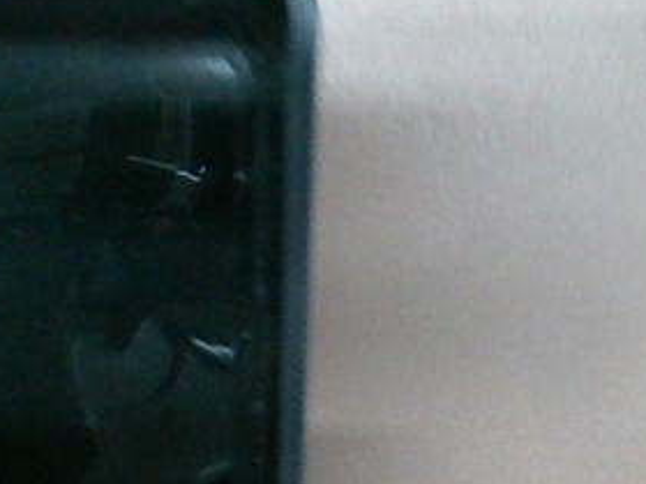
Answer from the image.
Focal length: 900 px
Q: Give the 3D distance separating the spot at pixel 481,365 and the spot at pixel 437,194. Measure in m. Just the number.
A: 0.047
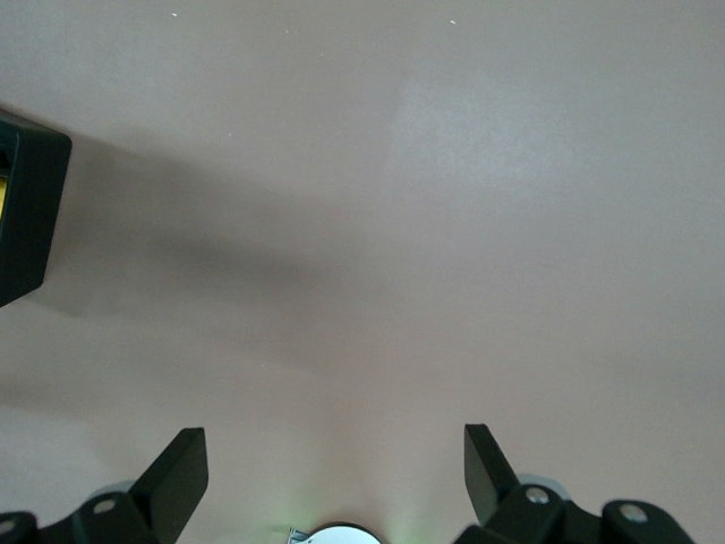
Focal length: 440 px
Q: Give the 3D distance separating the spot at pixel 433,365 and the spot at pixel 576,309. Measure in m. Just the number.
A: 0.211
